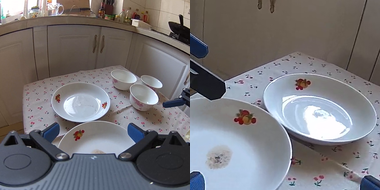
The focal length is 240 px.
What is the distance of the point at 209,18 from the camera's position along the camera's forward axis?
1.084 m

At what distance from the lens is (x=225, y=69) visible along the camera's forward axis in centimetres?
115.6

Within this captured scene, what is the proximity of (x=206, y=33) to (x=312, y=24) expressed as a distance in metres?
0.579

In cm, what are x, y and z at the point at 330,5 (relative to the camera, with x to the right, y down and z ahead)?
(15.0, -29.6, 75.4)

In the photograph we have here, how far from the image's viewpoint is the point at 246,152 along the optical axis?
0.293 m

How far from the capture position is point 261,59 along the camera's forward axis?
1.002 meters

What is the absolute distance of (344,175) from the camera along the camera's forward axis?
0.286 metres

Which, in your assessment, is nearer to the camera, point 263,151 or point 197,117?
point 263,151

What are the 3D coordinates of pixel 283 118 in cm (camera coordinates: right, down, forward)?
(-0.2, 3.6, 36.4)

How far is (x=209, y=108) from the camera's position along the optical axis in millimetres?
319

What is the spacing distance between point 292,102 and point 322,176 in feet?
0.517

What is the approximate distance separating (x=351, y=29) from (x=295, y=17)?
0.697ft

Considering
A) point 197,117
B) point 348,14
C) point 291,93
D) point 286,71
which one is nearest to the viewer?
point 197,117

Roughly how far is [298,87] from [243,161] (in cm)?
19.2

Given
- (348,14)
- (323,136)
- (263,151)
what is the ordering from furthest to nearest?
1. (348,14)
2. (323,136)
3. (263,151)

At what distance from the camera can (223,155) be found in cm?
28.6

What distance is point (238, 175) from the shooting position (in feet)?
0.862

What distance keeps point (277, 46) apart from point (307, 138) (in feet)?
2.243

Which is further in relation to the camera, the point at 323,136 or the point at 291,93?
the point at 291,93

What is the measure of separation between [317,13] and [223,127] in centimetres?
60.4

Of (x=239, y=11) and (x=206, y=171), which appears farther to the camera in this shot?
(x=239, y=11)

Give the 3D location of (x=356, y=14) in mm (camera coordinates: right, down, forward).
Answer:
(225, -260, 717)

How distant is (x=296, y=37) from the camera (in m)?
0.873
